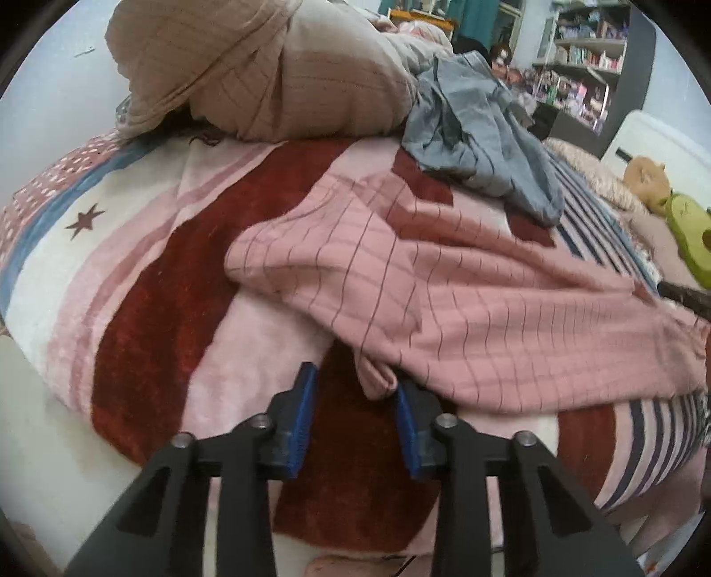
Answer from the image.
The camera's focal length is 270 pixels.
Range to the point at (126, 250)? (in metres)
0.14

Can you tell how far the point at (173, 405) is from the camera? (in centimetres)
10

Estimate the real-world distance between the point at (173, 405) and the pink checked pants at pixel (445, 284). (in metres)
0.15

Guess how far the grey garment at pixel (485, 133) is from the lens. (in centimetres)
29

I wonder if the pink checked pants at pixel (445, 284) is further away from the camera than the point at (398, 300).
Yep

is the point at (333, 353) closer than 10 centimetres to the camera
Nope

